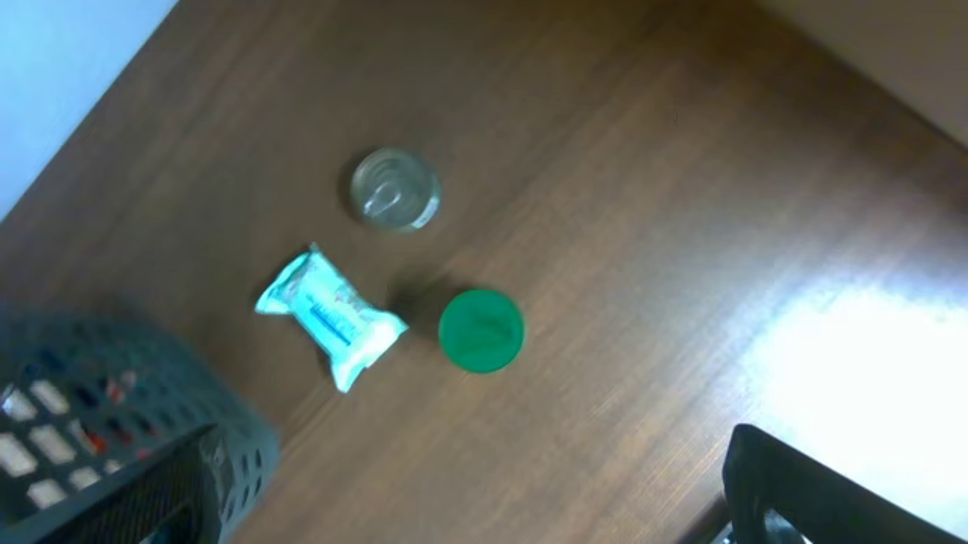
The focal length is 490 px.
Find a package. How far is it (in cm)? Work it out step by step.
Pixel: (354, 331)
Edges: (282, 272), (376, 360)
Span in pixels = sqrt((376 - 282)**2 + (360 - 272)**2) = 129 px
Real span ~ 12.3 cm
Depth = focal length * real span / span in pixels = 490 * 12.3 / 129 = 46.7 cm
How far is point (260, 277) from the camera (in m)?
0.492
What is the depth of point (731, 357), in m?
0.433
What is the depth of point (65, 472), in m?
0.265
